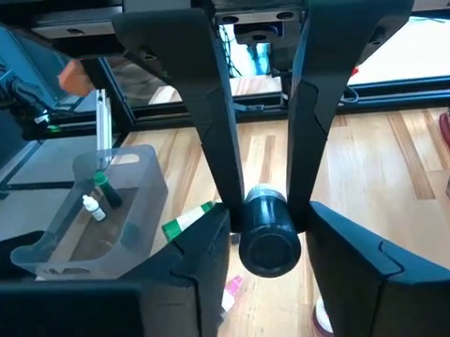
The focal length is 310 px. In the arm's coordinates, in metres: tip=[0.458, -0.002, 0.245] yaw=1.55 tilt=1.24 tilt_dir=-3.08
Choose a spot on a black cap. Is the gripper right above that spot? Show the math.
Black cap: pixel (269, 245)
Spot straight below the gripper: (274, 217)
Gap right in the picture: about -0.002 m
Gap up in the picture: about -0.017 m
Picture right, in the arm's axes = (cos(yaw), sin(yaw)) = (cos(1.55), sin(1.55)) = (0.021, 1.000)
Picture up, in the arm's axes = (-sin(yaw), cos(yaw)) = (-1.000, 0.021)
Move = gap right * picture right + gap up * picture up = -0.002 * (0.021, 1.000) + (-0.017) * (-1.000, 0.021) = (0.017, -0.002) m
New position = tip + move = (0.458, -0.002) + (0.017, -0.002) = (0.475, -0.004) m
Length of the move = sqrt(0.017^2 + (-0.002)^2) = 0.017 m
Lined up (within 0.02 m)? 0.017 < 0.02, so yes
